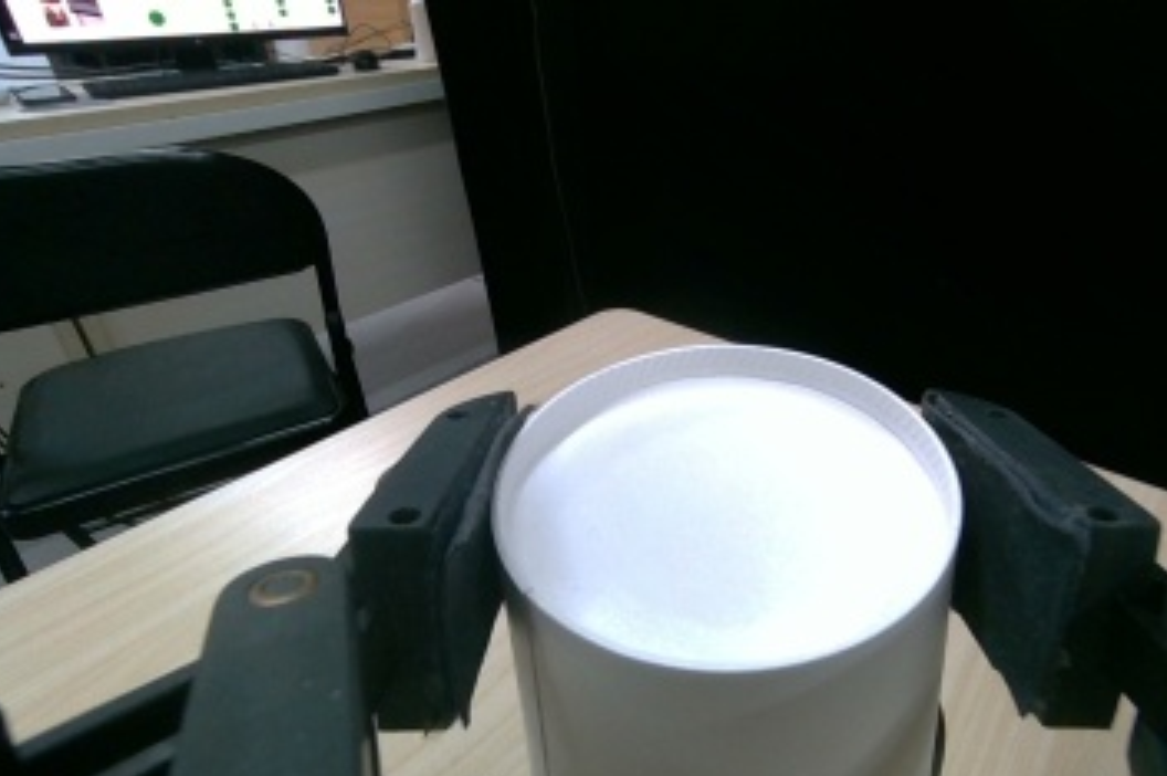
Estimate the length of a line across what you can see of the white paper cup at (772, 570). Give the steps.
Actual size ≈ 4.7 cm
Opposite edges: (505, 570), (949, 570)
Size in the image = 949 − 505 = 444 px
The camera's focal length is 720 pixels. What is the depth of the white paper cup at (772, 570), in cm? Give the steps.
Distance = focal length × actual size ÷ size in the image = 720 × 4.7 ÷ 444 = 7.6 cm
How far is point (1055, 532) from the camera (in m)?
0.072
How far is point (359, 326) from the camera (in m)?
1.677
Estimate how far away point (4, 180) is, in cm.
64.9
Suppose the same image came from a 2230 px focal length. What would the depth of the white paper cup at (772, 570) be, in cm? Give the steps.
Distance = focal length × actual size ÷ size in the image = 2230 × 4.7 ÷ 444 = 23.6 cm
